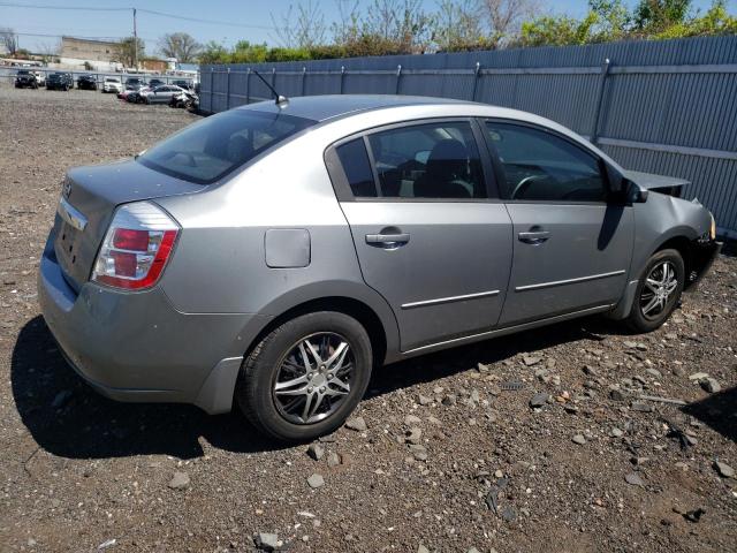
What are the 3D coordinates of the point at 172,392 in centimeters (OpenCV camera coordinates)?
(-89, 53, 279)

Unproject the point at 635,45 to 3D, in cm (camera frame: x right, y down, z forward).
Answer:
(415, -360, 955)

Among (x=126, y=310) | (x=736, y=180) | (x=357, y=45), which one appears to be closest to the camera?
(x=126, y=310)

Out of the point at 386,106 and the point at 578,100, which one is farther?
the point at 578,100

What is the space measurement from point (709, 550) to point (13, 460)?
318cm

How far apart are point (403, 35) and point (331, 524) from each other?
88.1 ft

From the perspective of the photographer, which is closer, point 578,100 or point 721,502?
point 721,502

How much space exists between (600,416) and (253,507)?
213 centimetres

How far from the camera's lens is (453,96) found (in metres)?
14.4

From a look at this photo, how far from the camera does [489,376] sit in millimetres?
4082

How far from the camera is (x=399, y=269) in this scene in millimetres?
3209

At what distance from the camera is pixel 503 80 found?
12383mm

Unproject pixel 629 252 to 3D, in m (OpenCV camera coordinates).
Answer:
(1.86, -0.17, 4.37)

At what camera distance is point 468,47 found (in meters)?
23.0

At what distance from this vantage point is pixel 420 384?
3936 millimetres

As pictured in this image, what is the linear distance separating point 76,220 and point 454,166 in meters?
2.04

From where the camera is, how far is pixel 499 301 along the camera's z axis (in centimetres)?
373

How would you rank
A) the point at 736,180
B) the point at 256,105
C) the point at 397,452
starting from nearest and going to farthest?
1. the point at 397,452
2. the point at 256,105
3. the point at 736,180

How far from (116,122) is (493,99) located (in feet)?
57.0

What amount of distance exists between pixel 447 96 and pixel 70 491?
43.7 feet

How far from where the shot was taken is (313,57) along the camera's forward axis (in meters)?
30.2

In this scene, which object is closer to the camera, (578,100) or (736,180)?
(736,180)

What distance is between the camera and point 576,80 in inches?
419
